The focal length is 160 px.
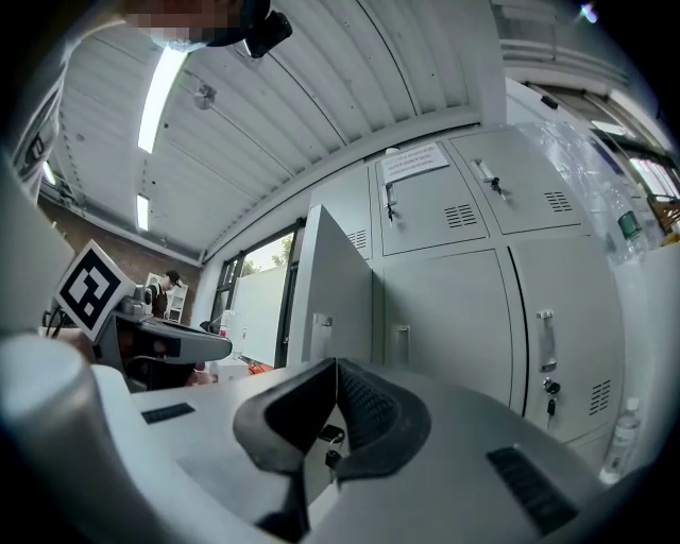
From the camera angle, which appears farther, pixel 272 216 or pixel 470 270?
pixel 272 216

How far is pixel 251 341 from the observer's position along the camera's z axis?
193.5 centimetres

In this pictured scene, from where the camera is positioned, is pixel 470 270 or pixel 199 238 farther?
pixel 199 238

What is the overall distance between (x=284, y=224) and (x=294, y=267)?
0.827m

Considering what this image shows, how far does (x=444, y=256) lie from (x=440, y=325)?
150 mm

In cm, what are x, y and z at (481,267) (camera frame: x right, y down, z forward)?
(29.2, -2.2, 26.4)

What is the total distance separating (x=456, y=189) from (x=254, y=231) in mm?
2580

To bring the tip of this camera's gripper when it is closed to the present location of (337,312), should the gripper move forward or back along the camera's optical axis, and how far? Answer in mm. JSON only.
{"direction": "forward", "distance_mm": 113}

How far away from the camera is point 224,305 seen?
9.010 feet

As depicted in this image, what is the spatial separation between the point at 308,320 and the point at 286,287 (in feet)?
5.167

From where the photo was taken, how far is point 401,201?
42.5 cm

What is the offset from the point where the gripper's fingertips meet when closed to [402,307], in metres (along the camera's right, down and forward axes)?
(0.146, 0.013, 0.230)

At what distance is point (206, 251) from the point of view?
3.324 m

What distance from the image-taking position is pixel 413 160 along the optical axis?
17.43 inches

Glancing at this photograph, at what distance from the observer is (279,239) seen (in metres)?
2.252

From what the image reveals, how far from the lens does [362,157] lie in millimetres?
1293

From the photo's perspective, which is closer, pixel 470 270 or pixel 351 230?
pixel 470 270

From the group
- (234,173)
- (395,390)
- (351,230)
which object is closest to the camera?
(395,390)

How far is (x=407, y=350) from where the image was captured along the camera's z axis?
30.0 cm

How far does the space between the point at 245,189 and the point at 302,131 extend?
1123 millimetres

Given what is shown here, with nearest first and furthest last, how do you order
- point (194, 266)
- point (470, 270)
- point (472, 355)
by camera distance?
point (472, 355)
point (470, 270)
point (194, 266)

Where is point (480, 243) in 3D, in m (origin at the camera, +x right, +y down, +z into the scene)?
(0.306, -0.073, 0.276)

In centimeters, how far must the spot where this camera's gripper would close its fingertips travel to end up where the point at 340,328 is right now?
12.1

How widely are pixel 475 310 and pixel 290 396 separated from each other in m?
0.341

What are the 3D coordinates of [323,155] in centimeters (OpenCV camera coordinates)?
(-16.6, -129.6, 145.7)

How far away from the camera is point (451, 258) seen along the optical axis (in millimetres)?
307

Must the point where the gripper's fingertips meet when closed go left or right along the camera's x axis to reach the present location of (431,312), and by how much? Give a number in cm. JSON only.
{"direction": "right", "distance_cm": 19.7}
